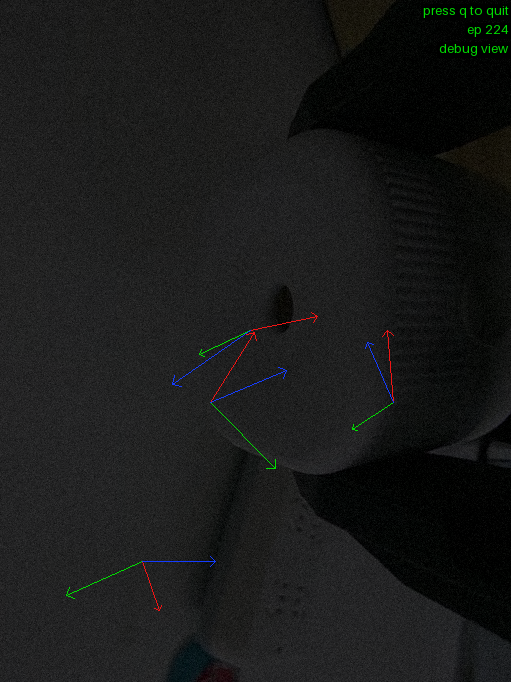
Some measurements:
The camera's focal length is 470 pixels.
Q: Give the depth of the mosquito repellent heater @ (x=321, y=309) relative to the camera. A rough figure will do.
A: The mosquito repellent heater @ (x=321, y=309) appears at a camera distance of 0.07m.
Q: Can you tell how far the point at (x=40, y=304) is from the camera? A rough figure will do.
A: From the look of it, the point at (x=40, y=304) is 0.15m from the camera.
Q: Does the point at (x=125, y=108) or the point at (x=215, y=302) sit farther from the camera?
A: Of the pair the point at (x=125, y=108) and the point at (x=215, y=302), the one farther out is the point at (x=125, y=108).
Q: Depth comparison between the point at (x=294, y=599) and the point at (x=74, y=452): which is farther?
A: Between the point at (x=294, y=599) and the point at (x=74, y=452), the object deeper in the scene is the point at (x=294, y=599).
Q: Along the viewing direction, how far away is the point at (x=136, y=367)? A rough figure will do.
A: From the viewpoint of this photo, the point at (x=136, y=367) is 0.19m away.
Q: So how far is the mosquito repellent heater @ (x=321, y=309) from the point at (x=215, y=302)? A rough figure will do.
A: The 3D distance between the mosquito repellent heater @ (x=321, y=309) and the point at (x=215, y=302) comes to 0.03m.
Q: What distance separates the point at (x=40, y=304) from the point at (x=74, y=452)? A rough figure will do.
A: The direct distance between the point at (x=40, y=304) and the point at (x=74, y=452) works out to 0.05m.
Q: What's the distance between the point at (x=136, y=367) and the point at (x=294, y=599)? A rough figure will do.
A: The segment joining the point at (x=136, y=367) and the point at (x=294, y=599) has a length of 0.15m.
